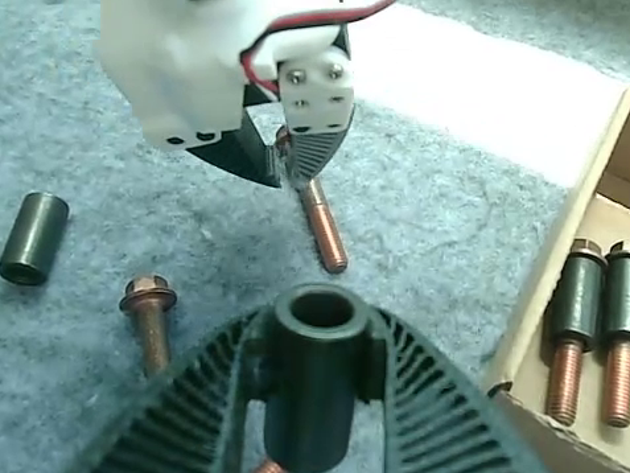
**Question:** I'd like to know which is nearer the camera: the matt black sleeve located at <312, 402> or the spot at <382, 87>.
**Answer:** The matt black sleeve located at <312, 402>, by the look of it.

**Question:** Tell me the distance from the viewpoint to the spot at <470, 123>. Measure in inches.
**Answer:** 11.7 in, roughly.

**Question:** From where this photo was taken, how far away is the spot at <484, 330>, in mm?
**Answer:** About 235 mm.

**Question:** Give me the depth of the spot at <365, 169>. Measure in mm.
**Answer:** Roughly 279 mm from the viewpoint.

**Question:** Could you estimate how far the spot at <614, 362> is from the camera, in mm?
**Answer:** Around 217 mm.

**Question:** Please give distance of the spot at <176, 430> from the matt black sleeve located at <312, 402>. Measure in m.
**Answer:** Around 0.031 m, point to point.

